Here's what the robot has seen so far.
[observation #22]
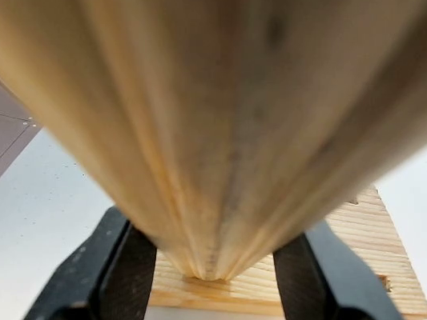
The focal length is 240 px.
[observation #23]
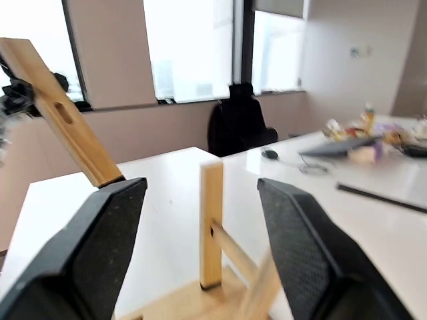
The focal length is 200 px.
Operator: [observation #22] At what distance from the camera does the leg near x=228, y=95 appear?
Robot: Close to 37 mm.
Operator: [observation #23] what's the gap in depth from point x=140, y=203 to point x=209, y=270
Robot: Around 221 mm, I think.
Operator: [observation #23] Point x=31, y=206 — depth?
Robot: 637 mm.
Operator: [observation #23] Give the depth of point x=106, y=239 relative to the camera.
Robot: Roughly 67 mm from the viewpoint.
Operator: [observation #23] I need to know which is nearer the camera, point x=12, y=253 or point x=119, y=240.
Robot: Point x=119, y=240 is closer.
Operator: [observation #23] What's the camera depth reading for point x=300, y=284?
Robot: Point x=300, y=284 sits about 65 mm away.
